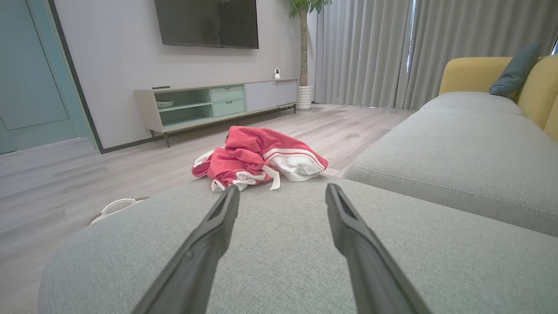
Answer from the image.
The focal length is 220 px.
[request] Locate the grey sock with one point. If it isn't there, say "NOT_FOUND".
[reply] NOT_FOUND
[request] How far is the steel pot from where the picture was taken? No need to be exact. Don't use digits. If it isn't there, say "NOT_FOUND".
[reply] NOT_FOUND
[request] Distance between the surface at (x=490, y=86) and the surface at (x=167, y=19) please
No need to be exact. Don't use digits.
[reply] three hundred one centimetres
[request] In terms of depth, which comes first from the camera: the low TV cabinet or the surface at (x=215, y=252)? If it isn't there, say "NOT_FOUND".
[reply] the surface at (x=215, y=252)
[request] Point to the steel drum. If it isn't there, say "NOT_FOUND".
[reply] NOT_FOUND
